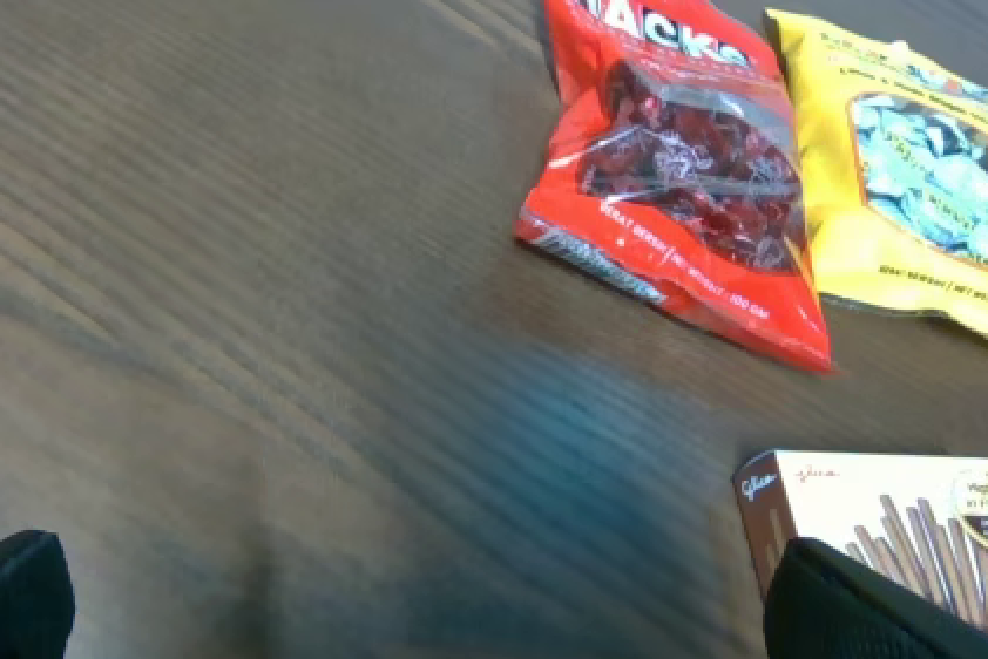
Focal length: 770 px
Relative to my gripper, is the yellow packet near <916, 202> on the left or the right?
right
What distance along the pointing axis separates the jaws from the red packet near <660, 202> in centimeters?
15
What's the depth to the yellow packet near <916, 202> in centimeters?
27
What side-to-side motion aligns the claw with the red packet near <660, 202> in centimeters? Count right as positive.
7
